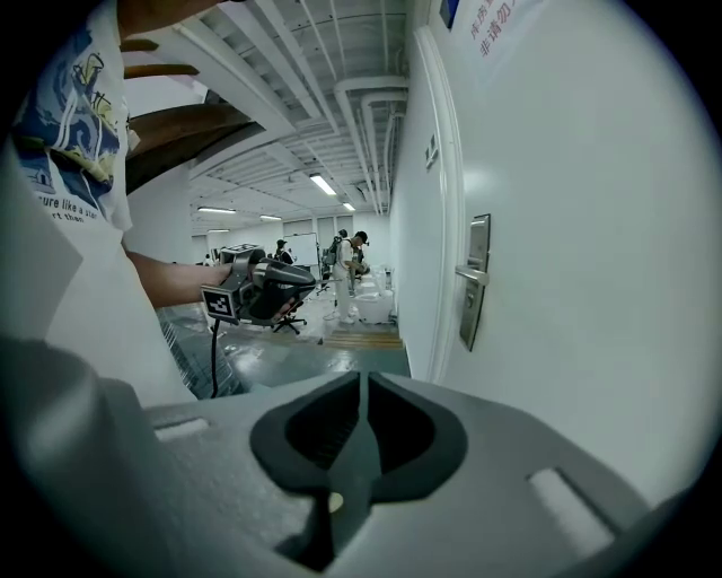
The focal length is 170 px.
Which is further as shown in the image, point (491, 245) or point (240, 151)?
point (240, 151)

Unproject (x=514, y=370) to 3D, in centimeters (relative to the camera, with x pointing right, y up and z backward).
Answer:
(28.0, -15.5, -23.9)

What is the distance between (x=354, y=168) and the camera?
8.846ft

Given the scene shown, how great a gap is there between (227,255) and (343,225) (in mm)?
4003

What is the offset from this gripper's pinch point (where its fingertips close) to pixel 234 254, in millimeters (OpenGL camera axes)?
(-227, 113, -155)

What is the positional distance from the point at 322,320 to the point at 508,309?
270.2 cm

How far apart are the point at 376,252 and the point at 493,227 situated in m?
3.825

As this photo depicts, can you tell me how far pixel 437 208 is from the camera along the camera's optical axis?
684 mm

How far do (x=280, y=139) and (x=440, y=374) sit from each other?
2.651 meters

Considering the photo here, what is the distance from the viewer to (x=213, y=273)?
23.1 centimetres

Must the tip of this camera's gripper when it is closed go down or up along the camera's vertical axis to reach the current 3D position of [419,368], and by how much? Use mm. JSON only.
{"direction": "down", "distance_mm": 504}

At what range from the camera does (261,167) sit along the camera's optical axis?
2.166 meters

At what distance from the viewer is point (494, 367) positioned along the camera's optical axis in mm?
306

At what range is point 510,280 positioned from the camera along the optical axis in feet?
0.879

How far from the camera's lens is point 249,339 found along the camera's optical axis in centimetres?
209.7

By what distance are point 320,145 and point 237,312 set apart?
2.539 metres

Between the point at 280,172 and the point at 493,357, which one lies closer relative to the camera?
the point at 493,357

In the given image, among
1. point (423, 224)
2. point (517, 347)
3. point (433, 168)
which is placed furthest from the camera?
point (423, 224)

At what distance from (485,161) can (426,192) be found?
593 mm

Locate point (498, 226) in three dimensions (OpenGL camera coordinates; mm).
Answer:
(278, 128, -292)

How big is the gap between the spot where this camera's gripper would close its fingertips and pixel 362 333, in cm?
216.7

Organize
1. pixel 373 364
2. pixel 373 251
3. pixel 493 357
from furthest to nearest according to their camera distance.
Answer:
pixel 373 251 > pixel 373 364 > pixel 493 357

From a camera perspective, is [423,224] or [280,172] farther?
[280,172]

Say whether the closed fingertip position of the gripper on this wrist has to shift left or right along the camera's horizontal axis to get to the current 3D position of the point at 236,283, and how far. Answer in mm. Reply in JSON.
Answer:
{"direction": "left", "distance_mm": 187}

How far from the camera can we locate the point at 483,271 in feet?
1.195

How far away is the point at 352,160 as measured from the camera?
240.9cm

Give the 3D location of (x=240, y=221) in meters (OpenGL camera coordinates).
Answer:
(-3.121, 1.670, -3.618)
